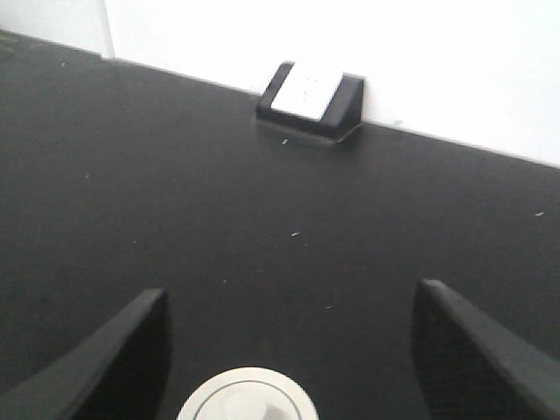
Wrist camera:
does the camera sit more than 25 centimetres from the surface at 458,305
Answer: No.
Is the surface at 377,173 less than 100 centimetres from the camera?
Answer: Yes.
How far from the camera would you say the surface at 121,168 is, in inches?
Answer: Roughly 25.9 inches.
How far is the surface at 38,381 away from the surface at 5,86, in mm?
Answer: Roughly 977 millimetres.
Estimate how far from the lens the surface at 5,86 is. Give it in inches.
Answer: Roughly 35.4 inches.
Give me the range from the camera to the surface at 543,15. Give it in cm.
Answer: Roughly 56.3 centimetres.
